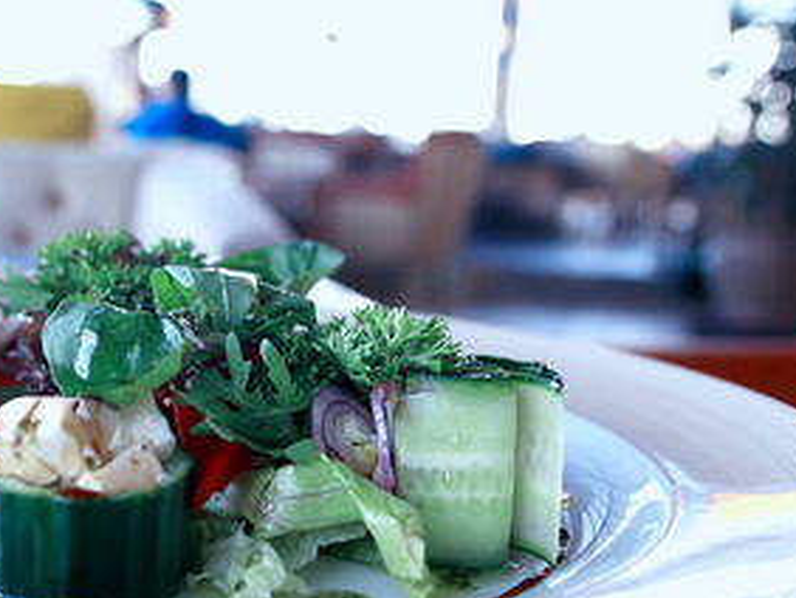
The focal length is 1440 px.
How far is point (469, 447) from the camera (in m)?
0.342
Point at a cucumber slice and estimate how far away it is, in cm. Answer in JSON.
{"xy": [83, 542], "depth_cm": 31.0}
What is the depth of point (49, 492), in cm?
31.4
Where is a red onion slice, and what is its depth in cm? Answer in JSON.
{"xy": [385, 432], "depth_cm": 34.5}
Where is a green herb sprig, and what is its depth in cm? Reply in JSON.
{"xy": [390, 345], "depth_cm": 34.4}
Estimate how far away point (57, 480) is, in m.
0.318
